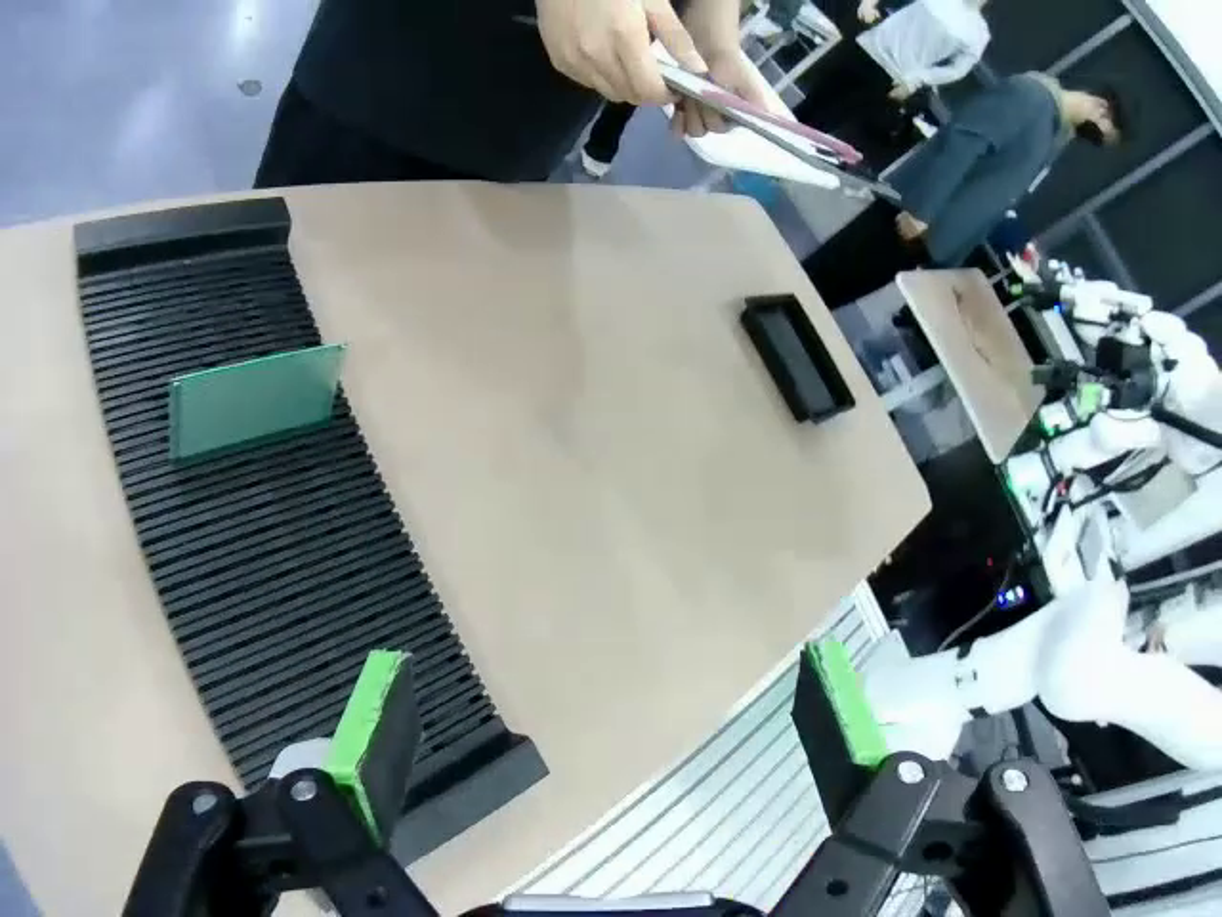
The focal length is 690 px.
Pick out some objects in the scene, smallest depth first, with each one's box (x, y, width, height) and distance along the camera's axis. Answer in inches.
- green glass plate: [170, 344, 176, 116], 15.5 in
- black ribbed rack: [76, 199, 470, 663], 15.7 in
- black rectangular tray: [741, 294, 114, 128], 36.7 in

